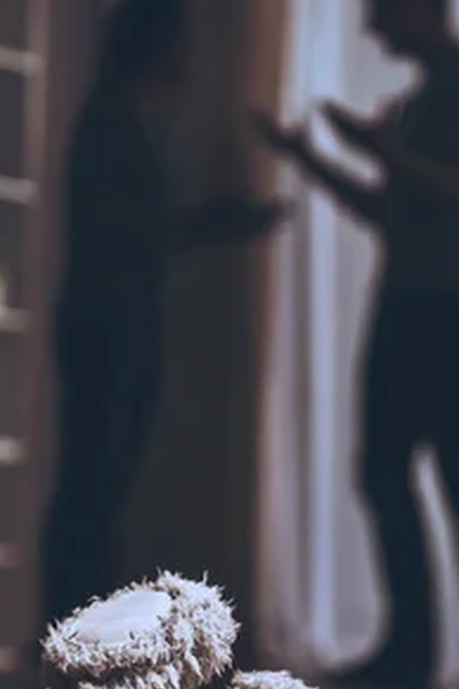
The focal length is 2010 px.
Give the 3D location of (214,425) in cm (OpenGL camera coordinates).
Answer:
(-4, -21, -526)

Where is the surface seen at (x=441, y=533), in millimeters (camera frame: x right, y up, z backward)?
(549, -490, -5170)

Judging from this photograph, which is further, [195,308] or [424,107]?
[195,308]

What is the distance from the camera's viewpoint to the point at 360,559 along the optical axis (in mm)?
5173

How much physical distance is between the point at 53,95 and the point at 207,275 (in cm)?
69

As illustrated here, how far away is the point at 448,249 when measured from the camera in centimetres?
368

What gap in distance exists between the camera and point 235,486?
5166mm

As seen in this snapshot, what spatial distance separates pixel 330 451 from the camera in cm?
519

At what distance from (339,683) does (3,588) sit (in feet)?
6.21

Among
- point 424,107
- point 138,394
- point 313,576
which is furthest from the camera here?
point 313,576

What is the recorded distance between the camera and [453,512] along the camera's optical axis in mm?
3675

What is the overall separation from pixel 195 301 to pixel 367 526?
0.75 metres

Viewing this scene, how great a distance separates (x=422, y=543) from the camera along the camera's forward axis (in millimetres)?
3689

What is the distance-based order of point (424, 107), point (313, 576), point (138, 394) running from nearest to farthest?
point (424, 107)
point (138, 394)
point (313, 576)

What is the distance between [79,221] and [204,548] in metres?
1.34

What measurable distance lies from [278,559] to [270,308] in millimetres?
641

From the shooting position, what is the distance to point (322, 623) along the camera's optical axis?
5.14 metres

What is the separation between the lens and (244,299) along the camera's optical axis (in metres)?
5.19

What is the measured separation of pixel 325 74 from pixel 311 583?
132 centimetres

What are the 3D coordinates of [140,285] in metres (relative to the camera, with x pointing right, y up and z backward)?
(-0.19, 0.12, -4.27)

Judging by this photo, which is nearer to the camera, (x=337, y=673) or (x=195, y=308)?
(x=337, y=673)

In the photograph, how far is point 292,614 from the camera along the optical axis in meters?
5.10

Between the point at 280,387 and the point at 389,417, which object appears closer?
the point at 389,417
